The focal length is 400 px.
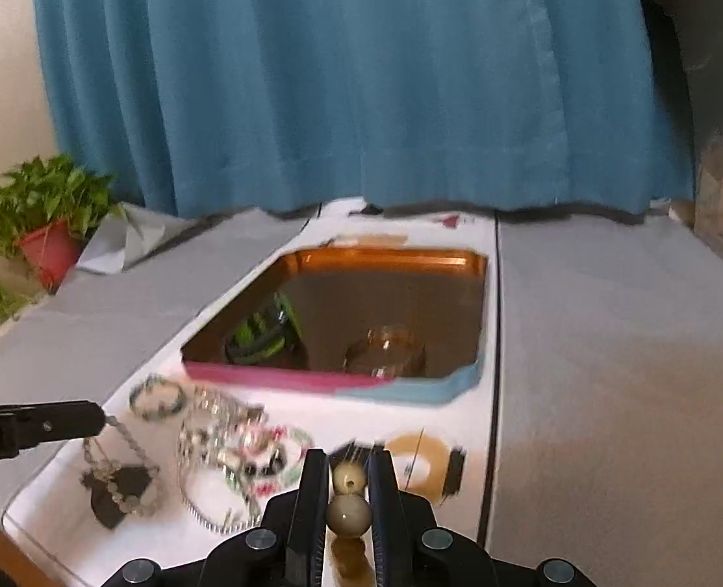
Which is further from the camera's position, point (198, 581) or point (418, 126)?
point (418, 126)

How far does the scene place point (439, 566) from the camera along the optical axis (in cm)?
6.1

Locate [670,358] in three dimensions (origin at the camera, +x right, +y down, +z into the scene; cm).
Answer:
(24.5, 3.9, 24.4)

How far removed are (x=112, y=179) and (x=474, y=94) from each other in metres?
0.743

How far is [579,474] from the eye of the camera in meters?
0.176

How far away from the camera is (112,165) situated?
2.493 ft

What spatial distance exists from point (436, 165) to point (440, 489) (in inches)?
20.28

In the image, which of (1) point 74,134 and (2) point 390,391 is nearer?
(2) point 390,391

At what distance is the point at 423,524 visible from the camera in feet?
0.250

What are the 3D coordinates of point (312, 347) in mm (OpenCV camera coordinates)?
(-41, 45, 333)

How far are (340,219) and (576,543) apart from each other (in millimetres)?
627

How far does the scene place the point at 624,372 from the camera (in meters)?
0.242

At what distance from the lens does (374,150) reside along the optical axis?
0.604 metres

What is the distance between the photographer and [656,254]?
0.423 m

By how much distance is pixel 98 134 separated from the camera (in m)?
0.724

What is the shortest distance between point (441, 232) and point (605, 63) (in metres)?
0.382

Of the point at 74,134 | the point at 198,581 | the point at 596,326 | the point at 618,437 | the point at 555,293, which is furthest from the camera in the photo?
the point at 74,134

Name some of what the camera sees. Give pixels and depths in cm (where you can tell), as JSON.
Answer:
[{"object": "potted plant", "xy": [45, 229], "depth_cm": 60.6}, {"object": "blue curtain", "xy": [344, 60], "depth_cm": 57.5}, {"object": "tan wooden bead bracelet", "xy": [349, 512]}]
